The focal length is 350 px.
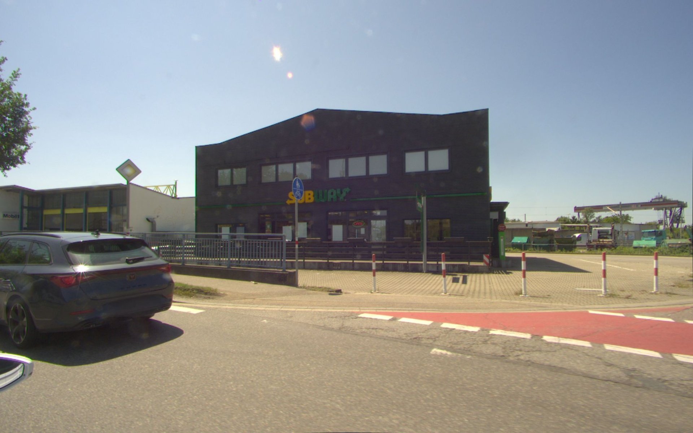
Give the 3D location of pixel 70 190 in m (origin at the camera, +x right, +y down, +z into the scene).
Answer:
(-26.56, -3.01, 33.99)

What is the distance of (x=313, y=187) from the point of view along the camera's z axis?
799 inches

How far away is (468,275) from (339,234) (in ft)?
26.5

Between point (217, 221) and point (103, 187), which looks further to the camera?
point (103, 187)

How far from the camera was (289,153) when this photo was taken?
2095 centimetres

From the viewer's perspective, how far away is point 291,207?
2080 centimetres

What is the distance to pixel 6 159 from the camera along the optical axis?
15.0 m

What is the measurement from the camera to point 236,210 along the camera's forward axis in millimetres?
22091

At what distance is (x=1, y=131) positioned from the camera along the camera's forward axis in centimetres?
1490

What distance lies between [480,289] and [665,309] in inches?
155

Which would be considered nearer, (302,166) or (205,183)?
(302,166)

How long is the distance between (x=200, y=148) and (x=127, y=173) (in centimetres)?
1535

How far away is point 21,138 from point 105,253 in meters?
15.6

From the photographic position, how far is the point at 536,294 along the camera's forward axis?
353 inches

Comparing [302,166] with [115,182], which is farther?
[115,182]

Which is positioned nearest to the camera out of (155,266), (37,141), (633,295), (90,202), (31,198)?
(155,266)

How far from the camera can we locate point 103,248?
4782 mm

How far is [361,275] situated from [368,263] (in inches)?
69.0

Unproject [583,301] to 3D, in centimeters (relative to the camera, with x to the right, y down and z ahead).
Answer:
(529, 168, 791)

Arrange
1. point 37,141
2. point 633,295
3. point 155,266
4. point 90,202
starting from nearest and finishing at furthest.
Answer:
point 155,266 → point 633,295 → point 37,141 → point 90,202

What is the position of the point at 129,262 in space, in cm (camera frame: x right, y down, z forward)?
(-292, 51, 477)

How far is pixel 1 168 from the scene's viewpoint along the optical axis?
1541 centimetres

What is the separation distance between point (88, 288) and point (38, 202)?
4231 centimetres
